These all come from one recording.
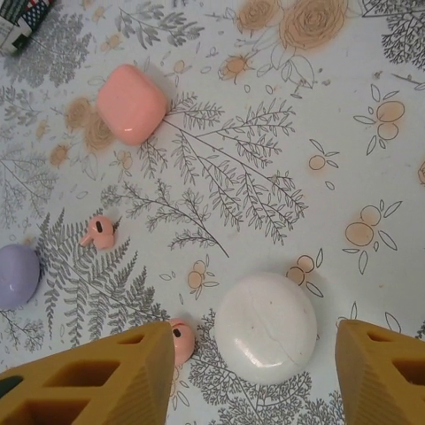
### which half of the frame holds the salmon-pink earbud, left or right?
Left.

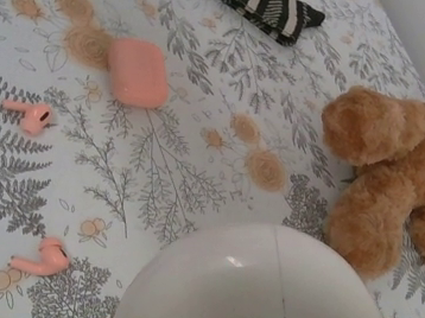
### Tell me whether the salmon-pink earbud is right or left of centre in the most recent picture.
Left.

